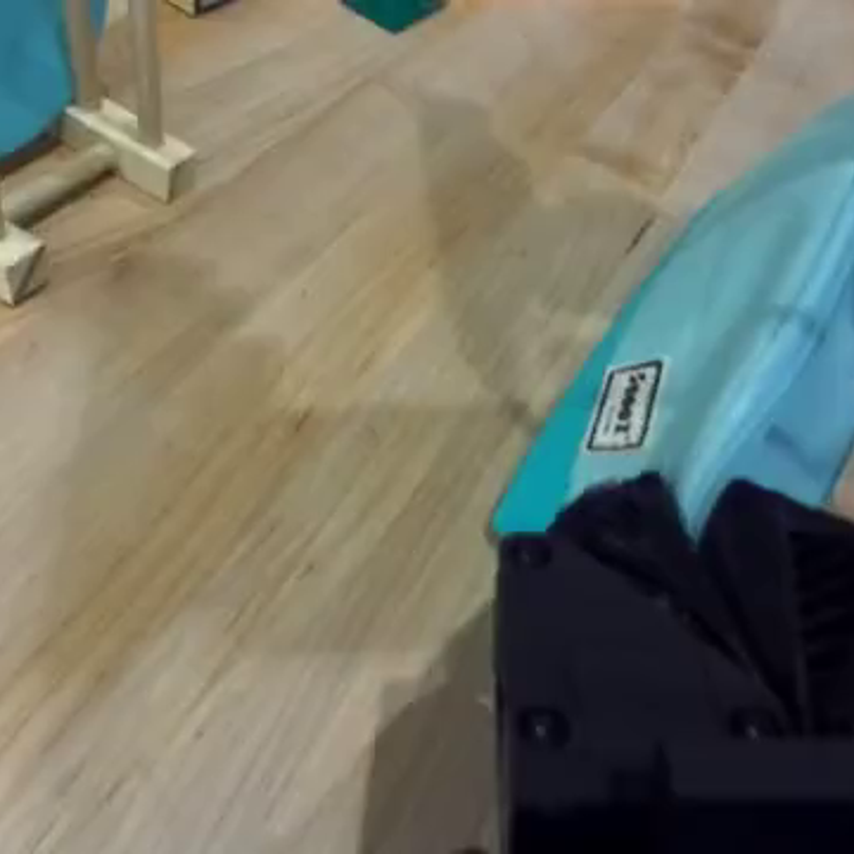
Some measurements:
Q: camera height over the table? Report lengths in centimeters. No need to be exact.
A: 21 cm
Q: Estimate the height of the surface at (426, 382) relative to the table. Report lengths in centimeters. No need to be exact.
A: 0 cm
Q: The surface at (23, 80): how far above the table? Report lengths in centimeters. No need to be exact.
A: 3 cm
